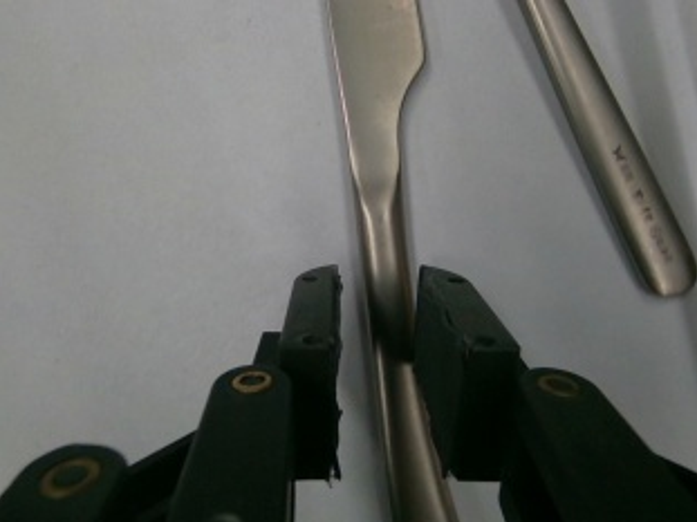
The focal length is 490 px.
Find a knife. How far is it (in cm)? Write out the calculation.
Position in the image: (637, 207)
Edge pixels: (585, 155), (631, 132)
Size in pixels = √((631 - 585)² + (155 - 132)²) = 51 px
Real size ≈ 1.1 cm
Depth = focal length × real size / size in pixels = 490 × 1.1 / 51 = 10.6 cm
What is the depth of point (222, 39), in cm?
11.3
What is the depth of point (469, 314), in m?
0.078
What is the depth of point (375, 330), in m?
0.095
